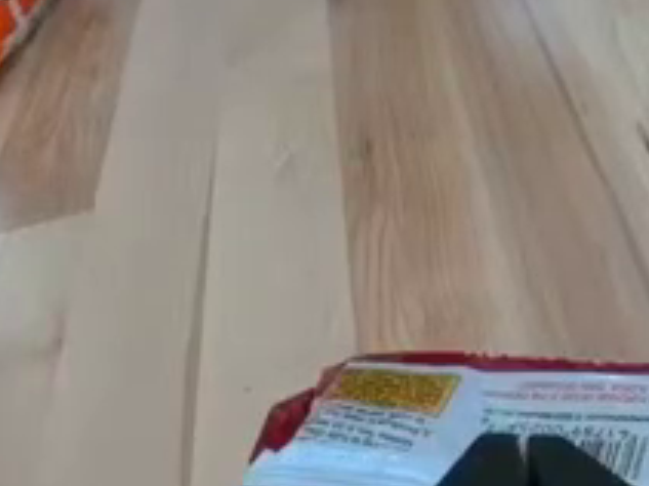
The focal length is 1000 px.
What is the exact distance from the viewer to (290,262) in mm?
311

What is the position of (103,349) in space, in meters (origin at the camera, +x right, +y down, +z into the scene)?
(-0.065, 0.032, 0.306)

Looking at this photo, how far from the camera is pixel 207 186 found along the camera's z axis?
0.355 meters

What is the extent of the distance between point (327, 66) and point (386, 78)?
0.100 ft

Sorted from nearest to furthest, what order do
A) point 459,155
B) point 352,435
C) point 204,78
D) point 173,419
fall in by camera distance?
point 352,435, point 173,419, point 459,155, point 204,78

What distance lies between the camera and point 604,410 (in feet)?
0.558

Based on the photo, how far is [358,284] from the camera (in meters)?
0.294

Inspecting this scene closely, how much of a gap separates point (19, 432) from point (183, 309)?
58 millimetres

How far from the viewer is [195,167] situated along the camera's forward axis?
36.6 centimetres

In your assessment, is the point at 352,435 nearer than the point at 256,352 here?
Yes

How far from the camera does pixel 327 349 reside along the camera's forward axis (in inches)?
10.94

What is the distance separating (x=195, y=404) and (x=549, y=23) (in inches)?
7.89

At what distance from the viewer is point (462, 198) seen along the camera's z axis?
311 mm

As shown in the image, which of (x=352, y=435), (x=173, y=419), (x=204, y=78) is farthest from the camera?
(x=204, y=78)

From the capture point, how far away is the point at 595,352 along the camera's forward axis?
9.80 inches

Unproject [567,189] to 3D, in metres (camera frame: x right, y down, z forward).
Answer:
(0.074, -0.016, 0.299)

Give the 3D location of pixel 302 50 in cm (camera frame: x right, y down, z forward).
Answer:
(-0.8, -7.7, 41.1)

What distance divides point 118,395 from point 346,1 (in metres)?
0.217

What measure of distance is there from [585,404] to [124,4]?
0.375 m

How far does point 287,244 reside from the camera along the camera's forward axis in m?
0.318

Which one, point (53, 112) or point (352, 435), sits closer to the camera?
point (352, 435)

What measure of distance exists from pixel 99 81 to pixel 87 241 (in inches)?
4.41

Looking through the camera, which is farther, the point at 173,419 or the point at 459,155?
the point at 459,155
